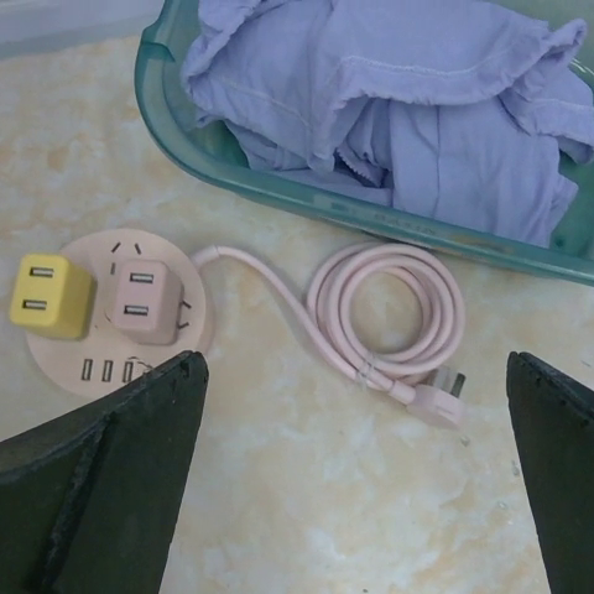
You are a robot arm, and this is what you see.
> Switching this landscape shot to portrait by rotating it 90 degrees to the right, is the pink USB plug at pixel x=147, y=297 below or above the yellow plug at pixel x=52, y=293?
below
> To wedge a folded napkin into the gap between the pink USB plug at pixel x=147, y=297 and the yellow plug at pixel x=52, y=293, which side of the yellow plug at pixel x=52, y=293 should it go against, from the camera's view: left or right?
right
